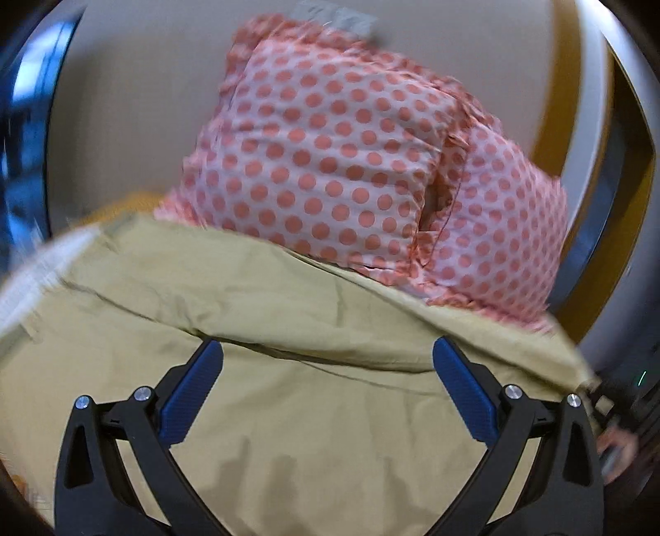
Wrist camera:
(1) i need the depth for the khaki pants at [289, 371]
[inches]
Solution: 9 in
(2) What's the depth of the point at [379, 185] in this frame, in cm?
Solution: 41 cm
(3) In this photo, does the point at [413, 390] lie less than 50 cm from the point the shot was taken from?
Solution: yep
